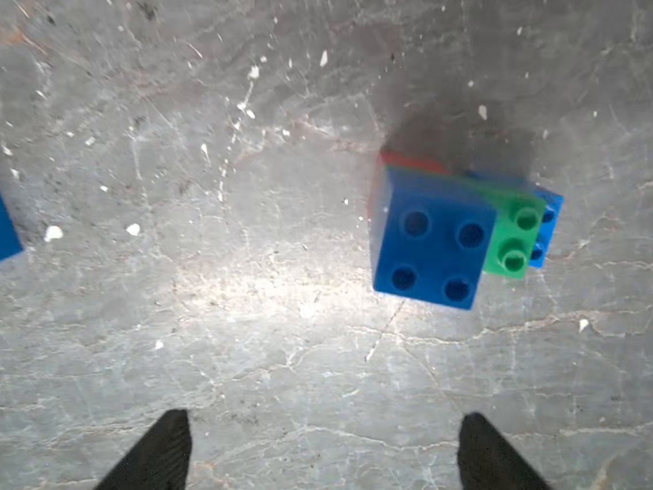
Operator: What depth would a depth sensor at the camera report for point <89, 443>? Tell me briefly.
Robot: About 28.4 centimetres from the camera.
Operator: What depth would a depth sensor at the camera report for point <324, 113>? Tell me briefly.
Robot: About 20.1 centimetres from the camera.
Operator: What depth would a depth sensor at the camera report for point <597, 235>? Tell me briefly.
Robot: About 20.7 centimetres from the camera.
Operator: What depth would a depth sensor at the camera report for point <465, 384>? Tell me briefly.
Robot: About 24.2 centimetres from the camera.
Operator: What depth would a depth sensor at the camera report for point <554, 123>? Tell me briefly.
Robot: About 19.2 centimetres from the camera.
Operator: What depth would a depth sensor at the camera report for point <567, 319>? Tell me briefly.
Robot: About 22.3 centimetres from the camera.
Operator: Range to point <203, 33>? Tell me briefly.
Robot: 19.5 centimetres, roughly.
